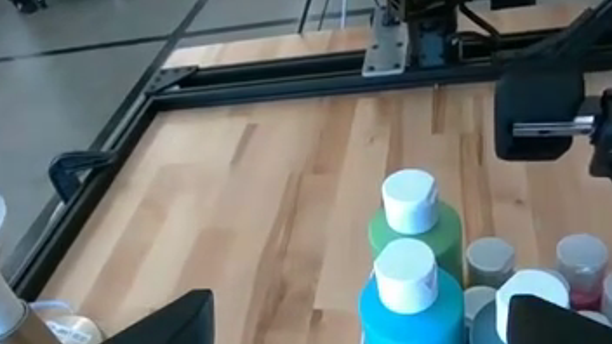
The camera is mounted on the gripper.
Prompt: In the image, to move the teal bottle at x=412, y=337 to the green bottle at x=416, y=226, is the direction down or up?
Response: up

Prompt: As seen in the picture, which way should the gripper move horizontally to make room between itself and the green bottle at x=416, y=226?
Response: left

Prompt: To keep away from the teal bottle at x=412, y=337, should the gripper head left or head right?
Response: left

